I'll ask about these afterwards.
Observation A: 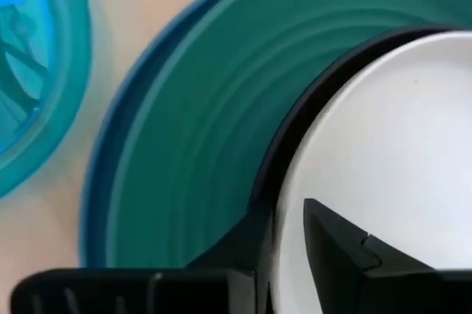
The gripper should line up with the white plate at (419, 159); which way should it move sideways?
Right
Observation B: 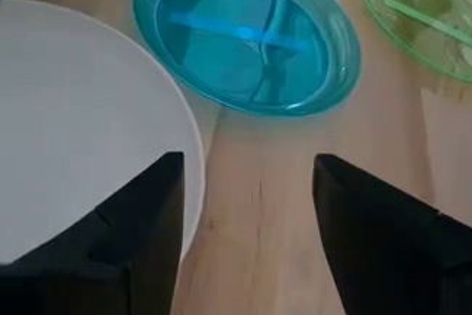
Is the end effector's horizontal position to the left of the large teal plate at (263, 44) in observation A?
No
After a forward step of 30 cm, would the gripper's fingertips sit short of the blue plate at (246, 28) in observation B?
No
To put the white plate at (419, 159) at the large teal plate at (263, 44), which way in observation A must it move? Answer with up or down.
Up
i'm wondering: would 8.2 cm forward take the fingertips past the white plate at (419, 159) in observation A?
Yes
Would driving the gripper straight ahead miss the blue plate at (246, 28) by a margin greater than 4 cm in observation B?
No
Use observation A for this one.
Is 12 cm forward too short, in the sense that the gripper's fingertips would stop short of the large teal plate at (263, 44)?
No
